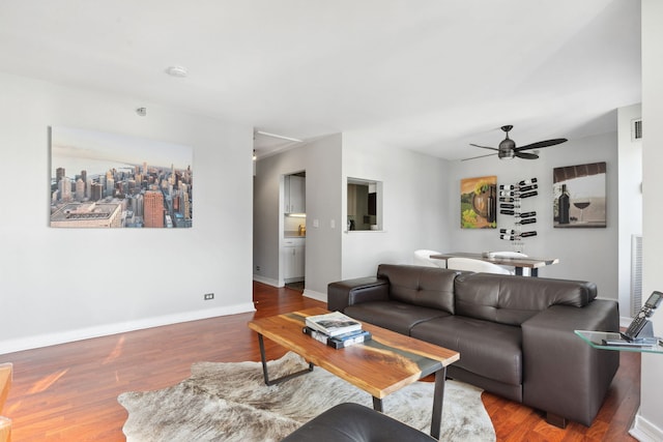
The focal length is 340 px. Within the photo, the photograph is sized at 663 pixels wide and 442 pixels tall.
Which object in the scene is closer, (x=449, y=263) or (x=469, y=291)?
(x=469, y=291)

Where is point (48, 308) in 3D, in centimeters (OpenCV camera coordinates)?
(-275, 85, 331)

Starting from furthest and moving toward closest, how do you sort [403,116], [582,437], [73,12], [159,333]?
[403,116]
[159,333]
[73,12]
[582,437]

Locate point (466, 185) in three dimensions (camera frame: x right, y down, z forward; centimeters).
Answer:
(271, -71, 684)

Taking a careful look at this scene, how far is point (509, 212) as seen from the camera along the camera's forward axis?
6156 millimetres

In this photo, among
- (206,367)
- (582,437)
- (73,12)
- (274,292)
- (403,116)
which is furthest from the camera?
(274,292)

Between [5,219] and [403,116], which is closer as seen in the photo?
[5,219]

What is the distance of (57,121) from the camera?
3.35 metres

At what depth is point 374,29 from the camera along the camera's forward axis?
7.89 ft

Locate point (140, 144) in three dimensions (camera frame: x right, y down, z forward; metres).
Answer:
(-2.13, -0.85, 3.80)

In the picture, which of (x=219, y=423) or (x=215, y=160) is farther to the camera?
(x=215, y=160)

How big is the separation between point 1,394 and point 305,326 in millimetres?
1428

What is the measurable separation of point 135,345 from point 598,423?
145 inches

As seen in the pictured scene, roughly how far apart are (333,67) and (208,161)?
2.15 metres

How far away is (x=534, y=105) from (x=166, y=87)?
3.97 m

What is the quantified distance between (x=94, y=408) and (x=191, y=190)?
99.6 inches

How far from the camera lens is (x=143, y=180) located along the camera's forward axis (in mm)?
3805

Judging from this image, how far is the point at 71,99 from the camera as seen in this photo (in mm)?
3432

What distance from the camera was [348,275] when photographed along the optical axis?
5082 mm

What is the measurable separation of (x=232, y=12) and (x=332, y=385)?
2.62m

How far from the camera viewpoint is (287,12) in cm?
222

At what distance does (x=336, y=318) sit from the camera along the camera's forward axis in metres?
2.23

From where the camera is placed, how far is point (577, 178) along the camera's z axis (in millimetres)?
5289
